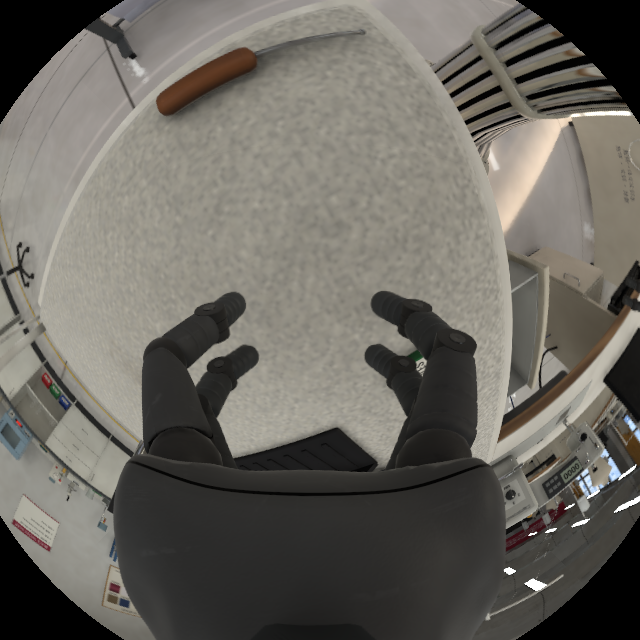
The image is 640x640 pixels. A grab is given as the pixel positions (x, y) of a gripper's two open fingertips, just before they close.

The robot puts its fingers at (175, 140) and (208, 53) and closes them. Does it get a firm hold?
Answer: Yes

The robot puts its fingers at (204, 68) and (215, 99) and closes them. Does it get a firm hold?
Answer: Yes

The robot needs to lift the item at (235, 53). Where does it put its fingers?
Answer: [[207, 59], [215, 108]]

